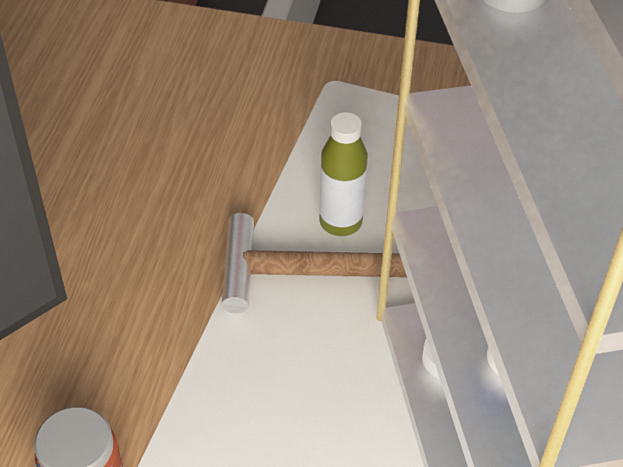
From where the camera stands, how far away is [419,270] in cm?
95.6

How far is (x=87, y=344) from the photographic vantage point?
3.594 ft

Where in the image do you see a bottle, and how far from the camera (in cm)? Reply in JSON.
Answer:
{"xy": [343, 177], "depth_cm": 111.8}

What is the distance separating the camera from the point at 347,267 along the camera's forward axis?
1.135 metres

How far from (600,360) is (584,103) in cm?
17.1

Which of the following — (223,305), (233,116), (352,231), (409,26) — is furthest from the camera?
(233,116)

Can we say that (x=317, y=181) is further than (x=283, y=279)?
Yes

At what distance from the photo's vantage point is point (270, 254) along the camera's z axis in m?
1.137

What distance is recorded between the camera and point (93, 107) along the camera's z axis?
1.311m

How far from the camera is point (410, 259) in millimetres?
964

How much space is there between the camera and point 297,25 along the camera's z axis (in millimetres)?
1412

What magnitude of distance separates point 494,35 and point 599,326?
0.239 metres

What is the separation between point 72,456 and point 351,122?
41.5 cm

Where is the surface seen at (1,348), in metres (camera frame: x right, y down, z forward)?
(-0.301, 0.112, 1.091)

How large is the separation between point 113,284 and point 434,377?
0.340 meters

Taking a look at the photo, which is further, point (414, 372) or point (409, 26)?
point (414, 372)

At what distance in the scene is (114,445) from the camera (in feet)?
3.062

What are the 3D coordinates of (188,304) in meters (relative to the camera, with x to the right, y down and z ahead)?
(-0.123, 0.072, 1.128)
